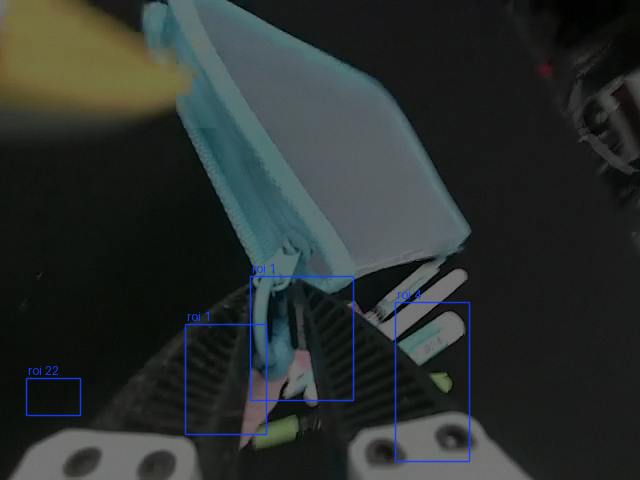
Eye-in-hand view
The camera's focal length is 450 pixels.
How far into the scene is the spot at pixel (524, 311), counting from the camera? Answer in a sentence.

The spot at pixel (524, 311) sits 36 centimetres from the camera.

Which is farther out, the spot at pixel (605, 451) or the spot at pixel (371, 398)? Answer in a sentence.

Of the spot at pixel (605, 451) and the spot at pixel (371, 398), the one farther from the camera is the spot at pixel (605, 451).

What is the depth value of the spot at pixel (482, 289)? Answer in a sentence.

From where the picture was taken, the spot at pixel (482, 289) is about 35 centimetres away.

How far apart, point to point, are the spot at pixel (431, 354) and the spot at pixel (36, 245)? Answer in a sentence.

From the spot at pixel (431, 354) to the spot at pixel (36, 245) it is 26 centimetres.

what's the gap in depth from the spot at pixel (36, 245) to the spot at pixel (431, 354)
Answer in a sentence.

The extra depth of the spot at pixel (431, 354) over the spot at pixel (36, 245) is 7 centimetres.

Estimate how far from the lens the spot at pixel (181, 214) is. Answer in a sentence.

The distance from the camera to the spot at pixel (181, 214) comes out to 28 centimetres.

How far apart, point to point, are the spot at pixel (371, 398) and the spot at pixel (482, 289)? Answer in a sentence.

The Euclidean distance from the spot at pixel (371, 398) to the spot at pixel (482, 289) measures 28 centimetres.

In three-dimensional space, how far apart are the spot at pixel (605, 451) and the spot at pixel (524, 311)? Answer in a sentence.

Measured in 3D, the distance from the spot at pixel (605, 451) to the spot at pixel (524, 311) is 13 centimetres.

